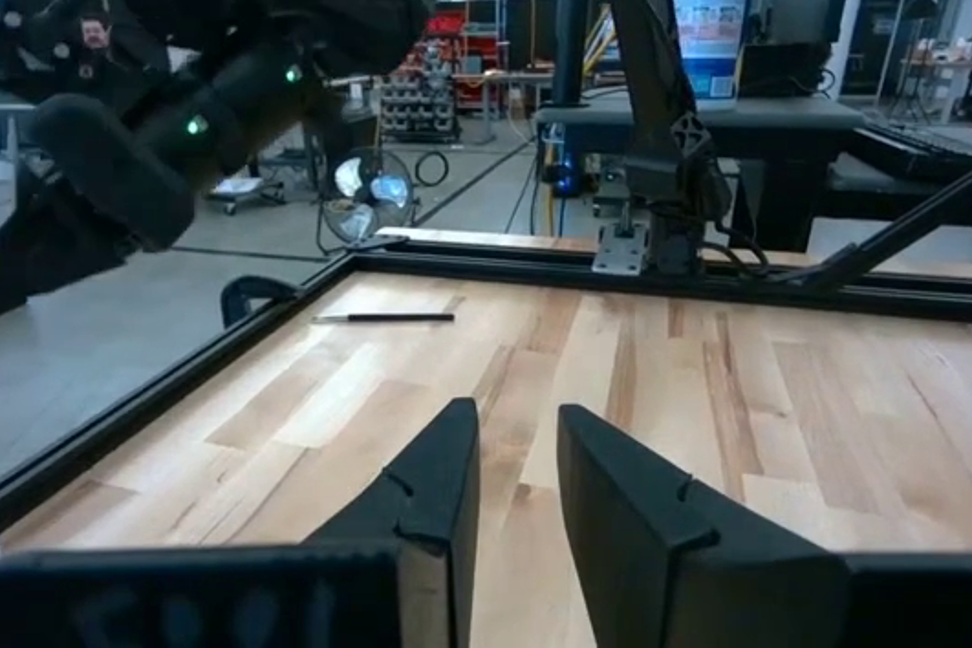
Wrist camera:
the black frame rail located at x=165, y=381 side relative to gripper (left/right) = left
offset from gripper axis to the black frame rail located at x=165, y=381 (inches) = 9.6 to the left; 5.5 down
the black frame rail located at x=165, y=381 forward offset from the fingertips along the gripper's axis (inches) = 12.2
